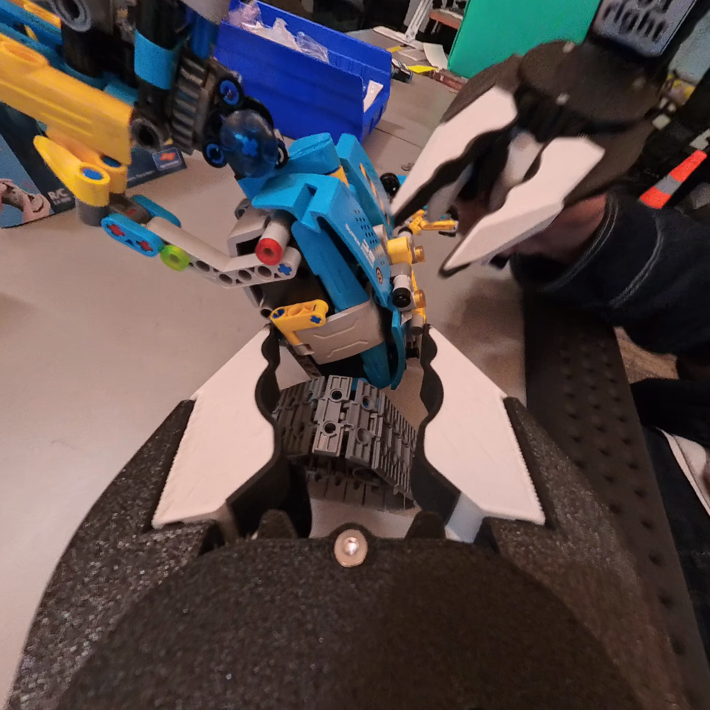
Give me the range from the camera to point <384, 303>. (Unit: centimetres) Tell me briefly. I'd say 11.7 cm.
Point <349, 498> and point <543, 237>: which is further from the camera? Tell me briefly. My answer is point <543, 237>.
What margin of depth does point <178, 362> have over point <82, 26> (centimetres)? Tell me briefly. About 14.7 cm.
